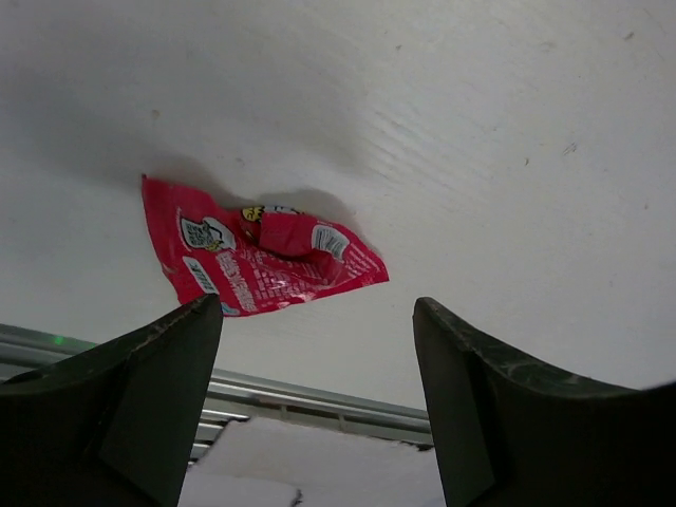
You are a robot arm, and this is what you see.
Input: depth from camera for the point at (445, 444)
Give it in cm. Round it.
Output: 11 cm
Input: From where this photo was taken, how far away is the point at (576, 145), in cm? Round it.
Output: 18 cm
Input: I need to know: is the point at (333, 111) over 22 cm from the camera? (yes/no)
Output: no
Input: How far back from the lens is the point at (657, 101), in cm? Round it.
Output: 17 cm
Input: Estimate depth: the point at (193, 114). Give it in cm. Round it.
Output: 15 cm
